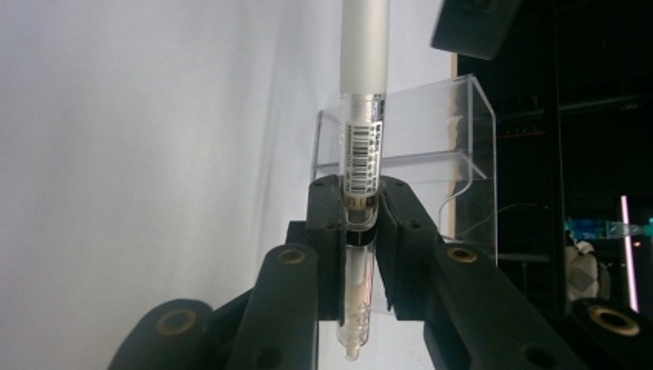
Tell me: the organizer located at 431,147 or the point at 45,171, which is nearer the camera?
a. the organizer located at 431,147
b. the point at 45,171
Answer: b. the point at 45,171
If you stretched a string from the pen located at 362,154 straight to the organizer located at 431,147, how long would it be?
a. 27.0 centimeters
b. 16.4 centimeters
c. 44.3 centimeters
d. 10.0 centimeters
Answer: d. 10.0 centimeters
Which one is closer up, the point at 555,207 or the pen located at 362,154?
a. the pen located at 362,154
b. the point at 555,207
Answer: a. the pen located at 362,154
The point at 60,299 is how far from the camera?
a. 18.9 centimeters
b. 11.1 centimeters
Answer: b. 11.1 centimeters
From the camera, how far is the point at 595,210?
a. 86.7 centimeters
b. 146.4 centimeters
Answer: b. 146.4 centimeters
